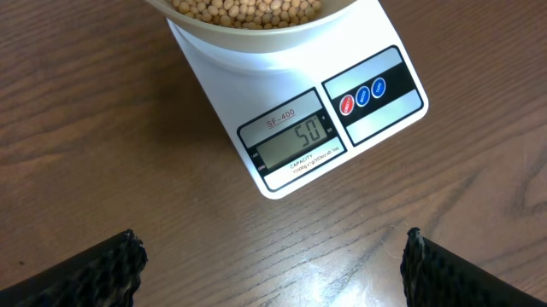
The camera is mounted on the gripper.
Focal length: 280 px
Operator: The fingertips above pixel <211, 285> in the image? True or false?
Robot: True.
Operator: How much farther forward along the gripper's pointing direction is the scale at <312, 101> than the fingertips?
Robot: 5.5 inches.
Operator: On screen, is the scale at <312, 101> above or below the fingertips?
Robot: Above.
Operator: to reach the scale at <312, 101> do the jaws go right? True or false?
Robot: True.
